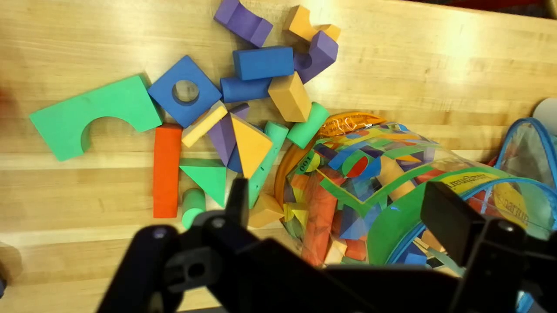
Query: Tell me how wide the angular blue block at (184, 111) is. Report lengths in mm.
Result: ~75 millimetres
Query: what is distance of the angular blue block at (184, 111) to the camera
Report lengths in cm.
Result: ~46.5 centimetres
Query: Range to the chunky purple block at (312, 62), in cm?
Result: ~46.5 centimetres
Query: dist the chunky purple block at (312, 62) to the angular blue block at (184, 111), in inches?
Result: ~7.8 inches
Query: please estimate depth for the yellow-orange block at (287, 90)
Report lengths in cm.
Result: ~45.6 centimetres
